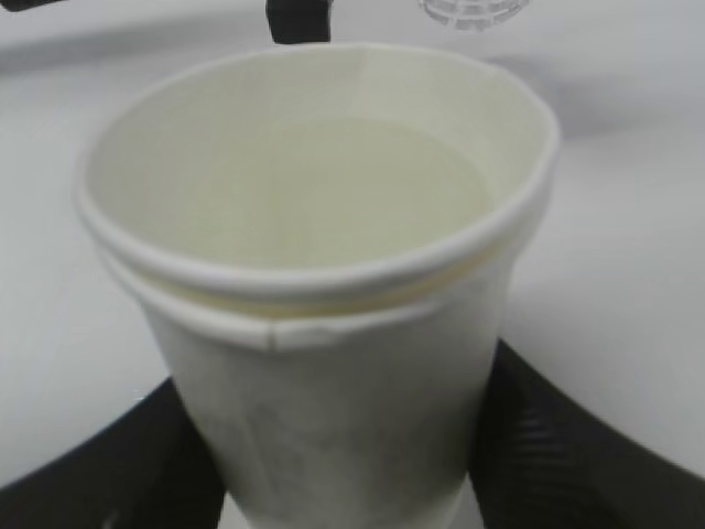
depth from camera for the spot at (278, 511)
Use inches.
3.5 inches.
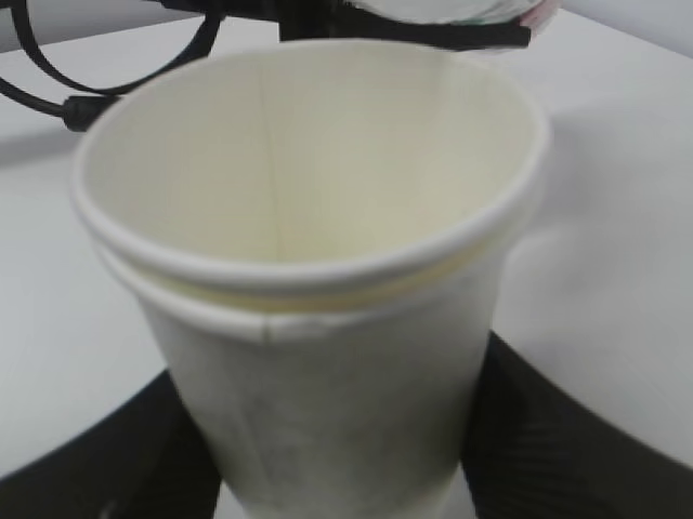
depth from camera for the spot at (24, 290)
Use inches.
10.8 inches.
